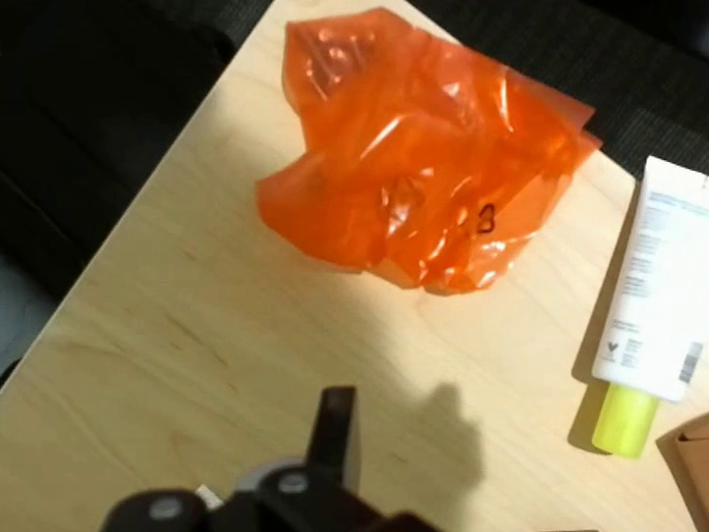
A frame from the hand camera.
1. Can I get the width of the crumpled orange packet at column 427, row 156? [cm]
12.4cm.
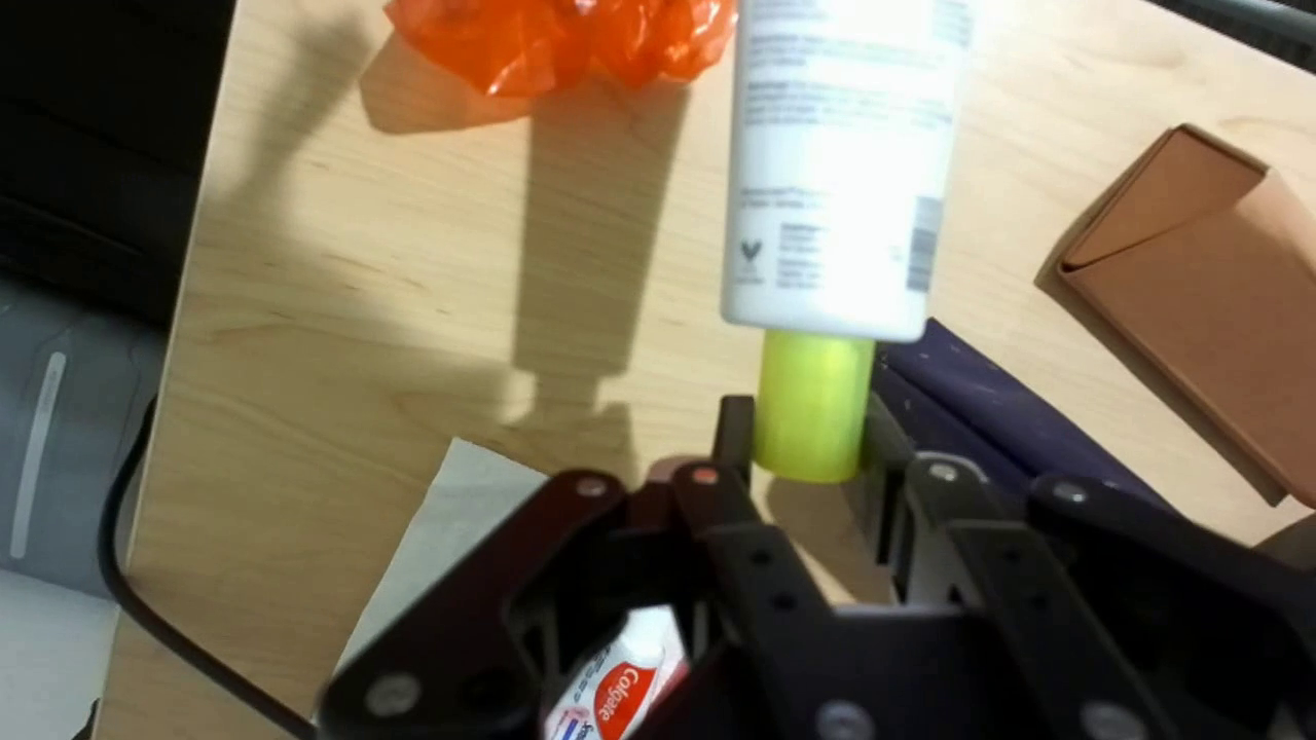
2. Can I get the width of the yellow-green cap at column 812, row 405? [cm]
2.2cm.
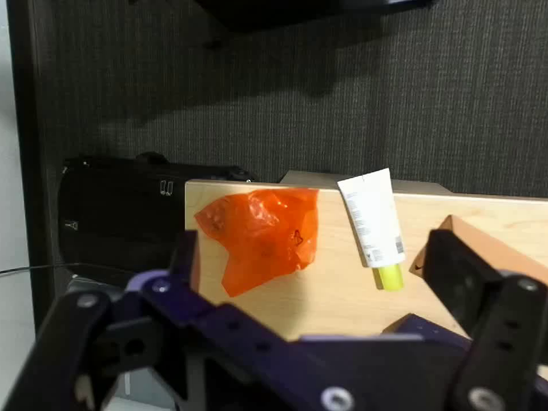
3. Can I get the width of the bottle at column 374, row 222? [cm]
4.5cm.
